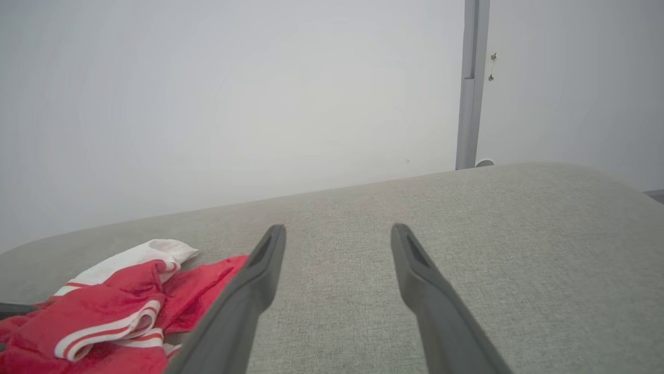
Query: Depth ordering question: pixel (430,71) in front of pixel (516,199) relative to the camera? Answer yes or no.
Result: No
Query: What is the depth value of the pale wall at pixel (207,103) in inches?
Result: 19.1 inches
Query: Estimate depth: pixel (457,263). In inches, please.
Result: 8.8 inches
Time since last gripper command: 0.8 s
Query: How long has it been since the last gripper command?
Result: 0.8 s
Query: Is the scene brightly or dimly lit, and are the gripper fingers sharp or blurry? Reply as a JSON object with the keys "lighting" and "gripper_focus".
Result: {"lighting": "bright", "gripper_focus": "blurry"}
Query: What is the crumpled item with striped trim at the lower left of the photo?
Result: A red and white garment
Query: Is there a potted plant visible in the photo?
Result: No
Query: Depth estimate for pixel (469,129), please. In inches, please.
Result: 22.7 inches
